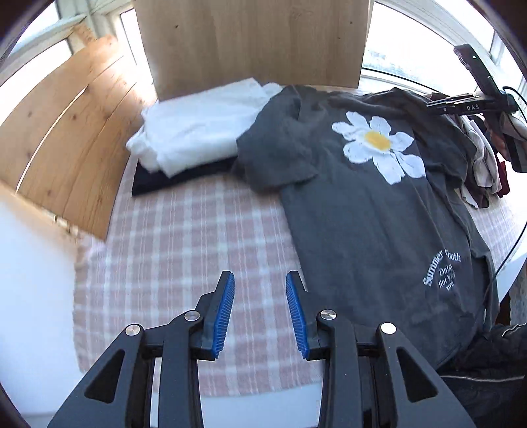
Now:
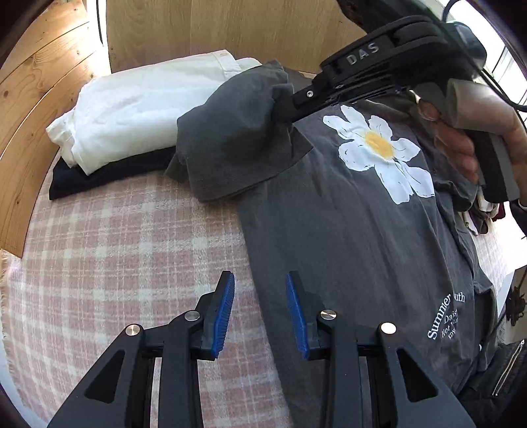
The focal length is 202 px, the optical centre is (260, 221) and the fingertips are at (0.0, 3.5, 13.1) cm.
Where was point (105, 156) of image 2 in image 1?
[184, 164]
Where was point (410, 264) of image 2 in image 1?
[404, 229]
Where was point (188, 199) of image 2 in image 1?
[246, 189]
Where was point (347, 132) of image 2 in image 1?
[351, 134]
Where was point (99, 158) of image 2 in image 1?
[179, 166]
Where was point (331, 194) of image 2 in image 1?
[339, 184]
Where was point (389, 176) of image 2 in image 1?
[385, 164]
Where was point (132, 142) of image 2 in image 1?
[204, 154]
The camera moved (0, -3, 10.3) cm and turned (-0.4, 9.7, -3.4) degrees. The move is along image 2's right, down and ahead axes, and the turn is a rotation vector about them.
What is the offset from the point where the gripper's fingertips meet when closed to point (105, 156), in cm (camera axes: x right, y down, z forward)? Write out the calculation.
Match in image 1: (184, 164)
Lens distortion: too large to triangulate
Estimated depth ≈ 14.2 cm
Right of the camera ≈ -14.7 cm
Down from the camera ≈ -6.2 cm
From the fingertips = (right, down, depth) − fingertips = (-14.7, -6.2, 14.2) − (0.0, 3.5, 13.1) = (-14.7, -9.7, 1.1) cm
Between the fingers? no
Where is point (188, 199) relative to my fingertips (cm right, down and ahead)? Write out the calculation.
Match in image 1: (246, 189)
Lens distortion: too large to triangulate
Estimated depth ≈ 17.1 cm
Right of the camera ≈ -6.4 cm
Down from the camera ≈ -2.0 cm
From the fingertips = (right, down, depth) − fingertips = (-6.4, -2.0, 17.1) − (0.0, 3.5, 13.1) = (-6.4, -5.5, 4.0) cm
Between the fingers? no
